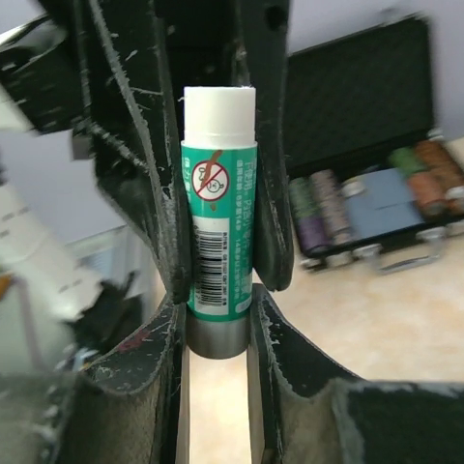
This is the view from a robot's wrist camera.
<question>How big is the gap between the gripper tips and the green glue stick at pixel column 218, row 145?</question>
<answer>66mm</answer>
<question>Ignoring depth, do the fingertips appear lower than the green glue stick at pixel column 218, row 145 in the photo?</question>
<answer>yes</answer>
